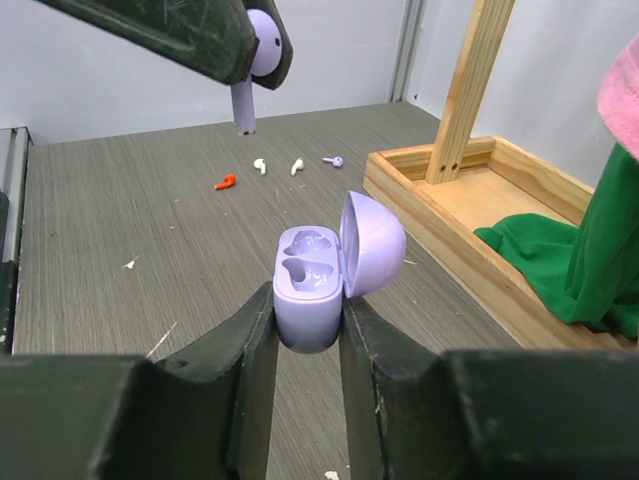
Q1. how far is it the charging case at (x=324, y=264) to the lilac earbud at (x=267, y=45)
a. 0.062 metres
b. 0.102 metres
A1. a

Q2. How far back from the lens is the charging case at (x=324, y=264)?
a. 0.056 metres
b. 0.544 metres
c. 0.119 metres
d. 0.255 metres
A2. c

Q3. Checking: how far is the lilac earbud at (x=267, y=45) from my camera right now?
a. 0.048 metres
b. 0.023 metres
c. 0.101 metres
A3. c

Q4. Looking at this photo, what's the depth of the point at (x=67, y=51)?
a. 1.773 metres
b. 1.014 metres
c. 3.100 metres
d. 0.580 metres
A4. d

